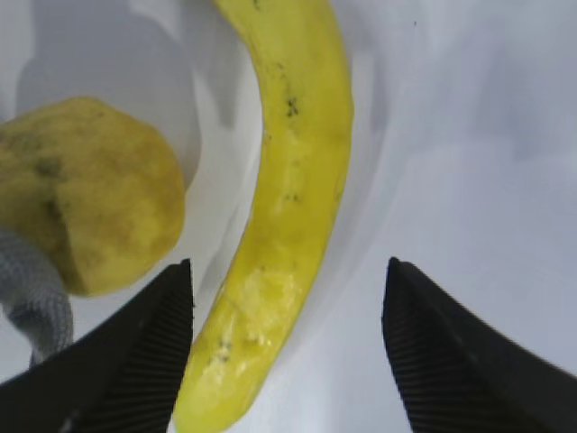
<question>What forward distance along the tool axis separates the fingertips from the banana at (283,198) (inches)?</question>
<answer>2.0 inches</answer>
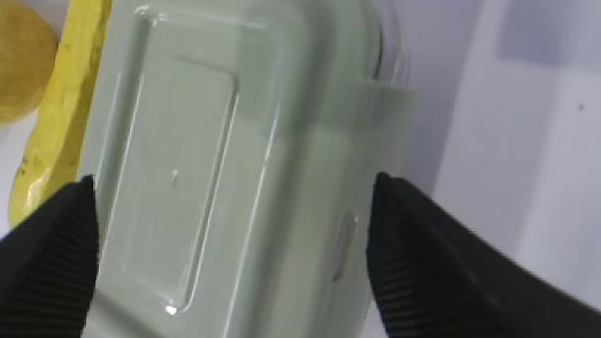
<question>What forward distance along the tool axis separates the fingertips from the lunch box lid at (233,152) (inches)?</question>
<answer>1.5 inches</answer>
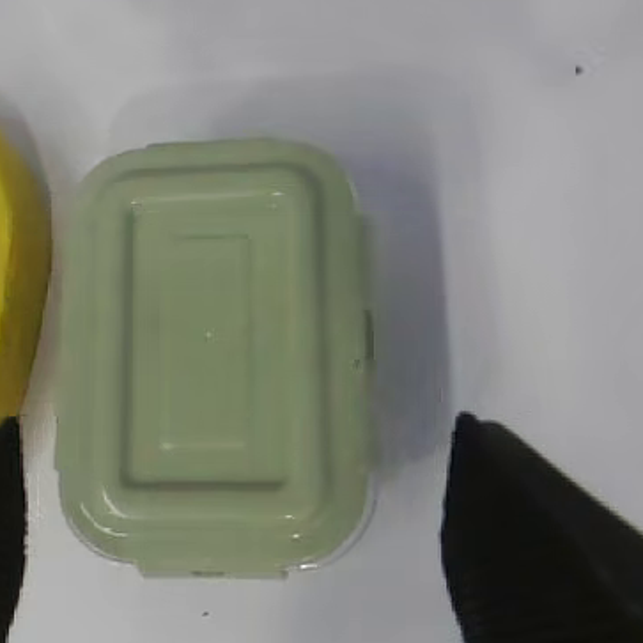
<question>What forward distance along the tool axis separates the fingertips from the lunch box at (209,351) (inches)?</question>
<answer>6.1 inches</answer>
